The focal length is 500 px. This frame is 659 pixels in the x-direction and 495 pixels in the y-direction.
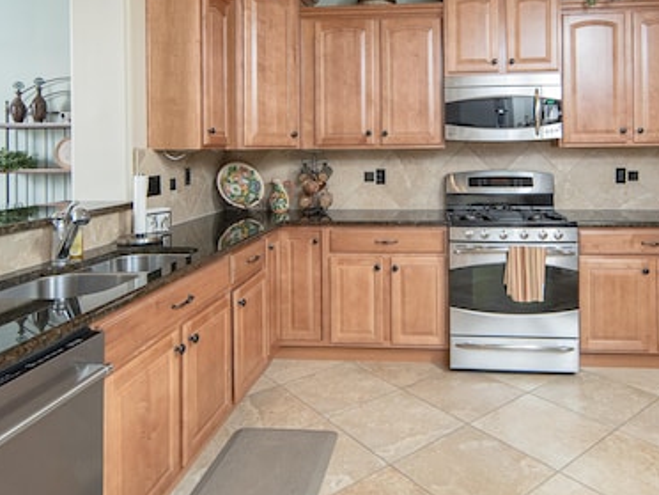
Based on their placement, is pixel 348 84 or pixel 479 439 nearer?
pixel 479 439

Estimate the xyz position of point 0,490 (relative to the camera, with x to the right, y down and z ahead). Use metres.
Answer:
(-0.68, 0.50, 1.19)

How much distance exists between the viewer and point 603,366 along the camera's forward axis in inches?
117

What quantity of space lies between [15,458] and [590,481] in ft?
6.23

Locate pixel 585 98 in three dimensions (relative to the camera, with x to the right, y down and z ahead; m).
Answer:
(1.65, -0.96, 3.00)

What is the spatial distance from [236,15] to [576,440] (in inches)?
114

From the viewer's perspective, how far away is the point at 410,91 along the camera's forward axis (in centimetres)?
319

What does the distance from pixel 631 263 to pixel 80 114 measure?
3.14 meters

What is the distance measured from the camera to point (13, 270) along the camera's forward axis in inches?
77.5

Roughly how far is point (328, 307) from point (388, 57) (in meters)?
1.66

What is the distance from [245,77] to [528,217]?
6.36ft

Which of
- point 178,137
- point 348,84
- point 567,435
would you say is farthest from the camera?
point 348,84

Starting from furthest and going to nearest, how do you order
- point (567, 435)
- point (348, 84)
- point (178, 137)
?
point (348, 84)
point (178, 137)
point (567, 435)

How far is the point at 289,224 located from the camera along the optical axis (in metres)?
3.16

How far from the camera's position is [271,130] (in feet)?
10.4

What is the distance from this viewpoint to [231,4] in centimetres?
298

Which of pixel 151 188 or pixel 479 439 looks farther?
pixel 151 188

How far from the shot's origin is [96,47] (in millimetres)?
2609

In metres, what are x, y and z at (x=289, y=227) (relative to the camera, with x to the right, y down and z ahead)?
(-0.23, -0.13, 3.17)

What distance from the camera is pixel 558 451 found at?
7.04 feet

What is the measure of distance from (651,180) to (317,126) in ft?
7.64

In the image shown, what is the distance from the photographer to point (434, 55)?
10.3ft
